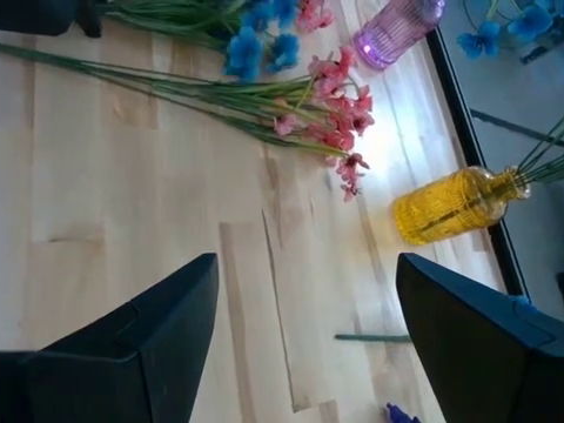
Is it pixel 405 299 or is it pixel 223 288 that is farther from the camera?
pixel 223 288

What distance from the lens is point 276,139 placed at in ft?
1.22

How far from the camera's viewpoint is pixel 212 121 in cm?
34.4

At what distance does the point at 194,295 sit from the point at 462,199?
0.36 metres

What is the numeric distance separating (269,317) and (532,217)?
2.65 m

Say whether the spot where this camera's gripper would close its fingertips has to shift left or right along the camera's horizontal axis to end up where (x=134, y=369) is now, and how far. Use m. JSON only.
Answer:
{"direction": "left", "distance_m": 0.032}

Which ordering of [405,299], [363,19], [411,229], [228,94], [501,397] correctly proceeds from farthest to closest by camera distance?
[363,19], [411,229], [228,94], [405,299], [501,397]

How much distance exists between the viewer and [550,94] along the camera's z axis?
328.3cm

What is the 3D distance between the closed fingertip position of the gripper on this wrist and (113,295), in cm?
19.6

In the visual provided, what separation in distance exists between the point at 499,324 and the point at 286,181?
30.7 cm

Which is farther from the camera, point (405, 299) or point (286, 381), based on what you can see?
point (286, 381)

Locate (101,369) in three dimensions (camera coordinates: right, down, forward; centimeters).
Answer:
(-2.2, 1.9, 4.6)

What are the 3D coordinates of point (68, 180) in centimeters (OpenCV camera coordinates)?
(-14.9, -2.2, 26.4)

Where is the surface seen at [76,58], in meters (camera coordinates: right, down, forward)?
(-0.161, -0.120, 0.295)

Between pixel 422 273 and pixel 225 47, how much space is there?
34.2cm

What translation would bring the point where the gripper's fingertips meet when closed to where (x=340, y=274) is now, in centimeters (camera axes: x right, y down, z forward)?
(4.5, 4.3, 25.7)

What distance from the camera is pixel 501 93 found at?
8.992 feet

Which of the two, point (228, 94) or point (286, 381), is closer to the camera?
point (286, 381)

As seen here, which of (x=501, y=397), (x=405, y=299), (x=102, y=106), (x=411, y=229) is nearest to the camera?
(x=501, y=397)

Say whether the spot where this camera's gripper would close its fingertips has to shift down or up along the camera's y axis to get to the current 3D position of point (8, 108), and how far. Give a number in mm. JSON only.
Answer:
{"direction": "up", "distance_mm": 88}

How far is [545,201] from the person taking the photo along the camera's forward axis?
2586 millimetres

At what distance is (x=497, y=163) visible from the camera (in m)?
2.39

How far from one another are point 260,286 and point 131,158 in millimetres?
145

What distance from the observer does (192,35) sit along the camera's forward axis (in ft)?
1.17

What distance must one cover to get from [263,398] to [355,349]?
10.1 cm

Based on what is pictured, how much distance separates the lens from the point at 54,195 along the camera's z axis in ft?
0.84

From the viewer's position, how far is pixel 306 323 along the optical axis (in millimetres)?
330
